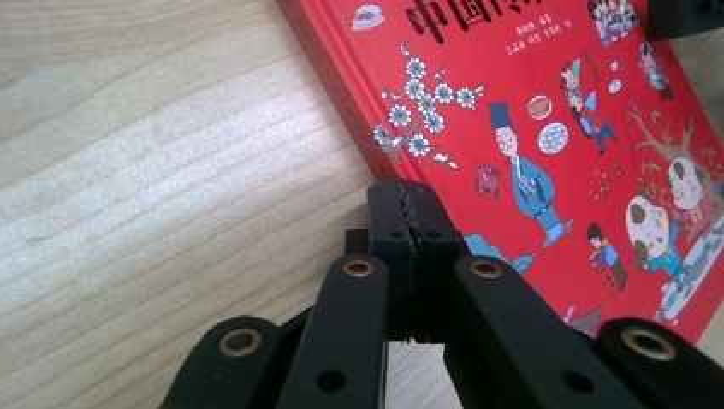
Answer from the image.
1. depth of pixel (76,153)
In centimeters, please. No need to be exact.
about 8 centimeters
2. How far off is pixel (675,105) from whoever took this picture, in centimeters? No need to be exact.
about 17 centimeters
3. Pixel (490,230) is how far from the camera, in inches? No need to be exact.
about 4 inches
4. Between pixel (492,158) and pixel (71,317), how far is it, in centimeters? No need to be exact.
about 11 centimeters
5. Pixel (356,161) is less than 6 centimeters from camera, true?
no
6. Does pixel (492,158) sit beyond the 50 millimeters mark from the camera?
yes
